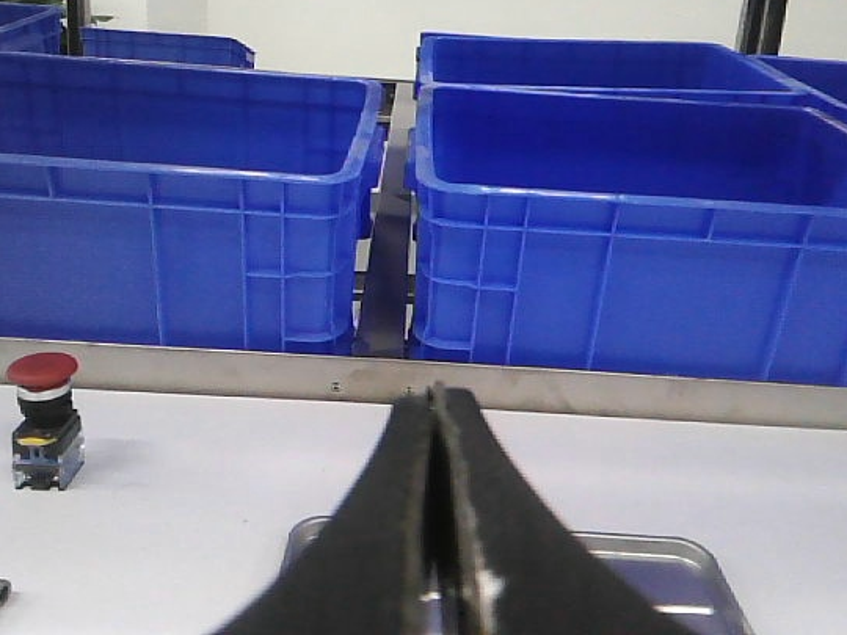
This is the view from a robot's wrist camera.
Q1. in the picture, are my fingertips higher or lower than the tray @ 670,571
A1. Higher

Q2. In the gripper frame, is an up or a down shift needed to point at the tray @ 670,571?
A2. Down

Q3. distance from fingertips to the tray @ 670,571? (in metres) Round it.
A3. Approx. 0.37m

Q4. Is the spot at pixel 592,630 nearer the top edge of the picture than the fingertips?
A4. No

